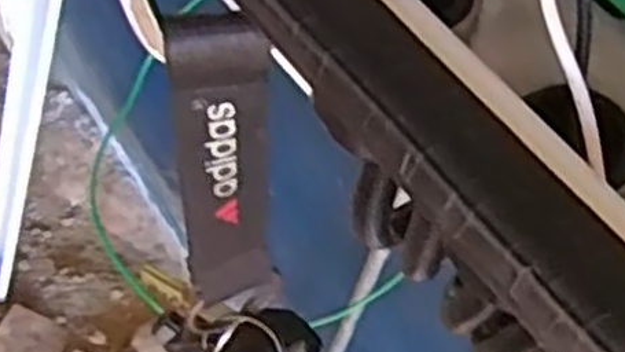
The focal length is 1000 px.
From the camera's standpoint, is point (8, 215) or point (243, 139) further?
point (8, 215)

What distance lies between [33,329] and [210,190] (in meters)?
1.47

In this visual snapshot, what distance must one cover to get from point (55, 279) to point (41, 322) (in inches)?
3.73

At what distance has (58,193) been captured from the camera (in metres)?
1.81

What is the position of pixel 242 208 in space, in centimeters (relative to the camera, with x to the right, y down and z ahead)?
(-1.7, 0.8, 25.0)

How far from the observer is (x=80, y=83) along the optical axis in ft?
5.63

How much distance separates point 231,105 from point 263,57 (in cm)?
1.7

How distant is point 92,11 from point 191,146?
1.37 m

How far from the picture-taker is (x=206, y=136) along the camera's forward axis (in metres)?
0.22

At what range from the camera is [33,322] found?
1629 mm

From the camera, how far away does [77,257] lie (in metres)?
1.74

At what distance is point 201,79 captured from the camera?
20.7 cm

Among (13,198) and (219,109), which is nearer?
(219,109)

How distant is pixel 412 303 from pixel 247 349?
2.406 feet

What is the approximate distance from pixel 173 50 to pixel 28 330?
1503 mm

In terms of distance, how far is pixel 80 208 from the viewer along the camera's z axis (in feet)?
5.92

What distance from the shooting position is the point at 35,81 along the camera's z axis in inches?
53.74

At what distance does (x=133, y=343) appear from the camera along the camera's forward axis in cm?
157.4

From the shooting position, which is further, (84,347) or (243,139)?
(84,347)

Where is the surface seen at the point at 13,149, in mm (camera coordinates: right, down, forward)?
(-438, -39, 1461)

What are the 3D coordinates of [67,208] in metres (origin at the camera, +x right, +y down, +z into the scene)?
(-0.440, 0.058, 1.796)
